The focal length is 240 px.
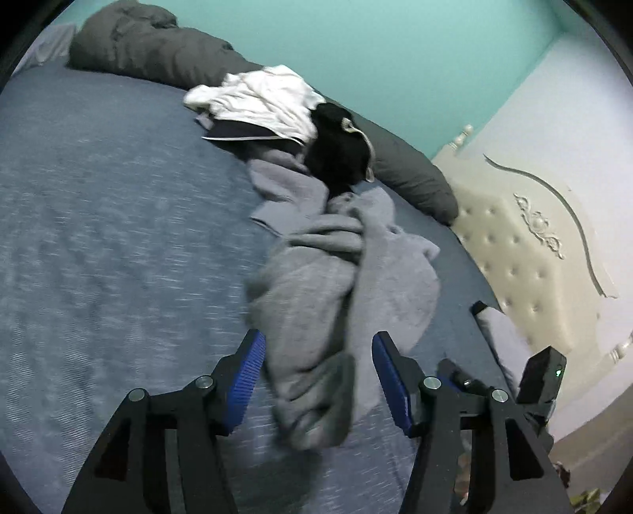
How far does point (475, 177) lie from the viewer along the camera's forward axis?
1.05 metres

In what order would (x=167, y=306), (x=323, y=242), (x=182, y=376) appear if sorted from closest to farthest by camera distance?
1. (x=182, y=376)
2. (x=167, y=306)
3. (x=323, y=242)

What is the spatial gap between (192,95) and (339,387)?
67.1 cm

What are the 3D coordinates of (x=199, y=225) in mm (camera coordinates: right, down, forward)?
(-129, -49, 243)

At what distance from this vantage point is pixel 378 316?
186mm

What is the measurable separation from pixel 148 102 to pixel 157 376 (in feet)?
1.81

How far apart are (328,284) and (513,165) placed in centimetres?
131.4

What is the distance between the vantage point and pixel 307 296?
189mm

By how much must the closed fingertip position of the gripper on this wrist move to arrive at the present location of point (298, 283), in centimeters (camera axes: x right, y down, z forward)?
(-1.5, -2.5, 6.2)

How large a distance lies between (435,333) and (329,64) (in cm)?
113.4

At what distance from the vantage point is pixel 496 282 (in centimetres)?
88.7

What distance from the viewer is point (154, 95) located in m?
0.37

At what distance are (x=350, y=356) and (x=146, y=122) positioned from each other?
1.588 ft

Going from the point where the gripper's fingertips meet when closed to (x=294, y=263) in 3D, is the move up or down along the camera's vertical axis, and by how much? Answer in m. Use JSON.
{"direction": "up", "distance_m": 0.041}

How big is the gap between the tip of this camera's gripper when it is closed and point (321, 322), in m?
0.06

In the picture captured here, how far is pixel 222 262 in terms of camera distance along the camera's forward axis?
0.23 m

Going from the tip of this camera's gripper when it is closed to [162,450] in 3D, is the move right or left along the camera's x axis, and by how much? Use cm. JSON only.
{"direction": "left", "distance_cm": 5.0}

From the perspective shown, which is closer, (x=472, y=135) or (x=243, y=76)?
(x=243, y=76)

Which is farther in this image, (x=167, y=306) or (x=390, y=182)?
(x=390, y=182)

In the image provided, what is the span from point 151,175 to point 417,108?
4.375 ft

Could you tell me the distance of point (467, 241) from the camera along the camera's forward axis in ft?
3.44

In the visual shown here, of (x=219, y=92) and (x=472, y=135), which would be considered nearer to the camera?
(x=219, y=92)

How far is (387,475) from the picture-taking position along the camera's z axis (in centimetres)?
17.0

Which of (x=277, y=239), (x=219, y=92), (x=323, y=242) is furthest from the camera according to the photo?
(x=219, y=92)

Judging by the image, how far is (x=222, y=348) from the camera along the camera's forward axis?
0.18 m

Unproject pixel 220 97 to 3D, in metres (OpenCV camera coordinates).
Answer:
(-0.213, -0.383, 0.407)

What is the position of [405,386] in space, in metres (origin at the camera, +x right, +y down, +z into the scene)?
(0.031, 0.040, 0.074)
